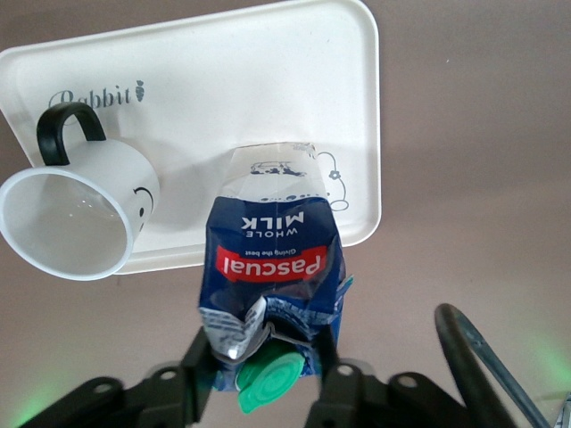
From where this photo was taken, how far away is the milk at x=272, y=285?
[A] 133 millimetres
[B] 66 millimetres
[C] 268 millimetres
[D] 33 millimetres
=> A
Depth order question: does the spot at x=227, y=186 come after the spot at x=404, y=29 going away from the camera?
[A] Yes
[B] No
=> B
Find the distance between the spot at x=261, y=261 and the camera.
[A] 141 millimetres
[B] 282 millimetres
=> A
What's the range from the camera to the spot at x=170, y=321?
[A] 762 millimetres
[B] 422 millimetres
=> B
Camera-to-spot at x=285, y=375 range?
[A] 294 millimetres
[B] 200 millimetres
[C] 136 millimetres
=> C
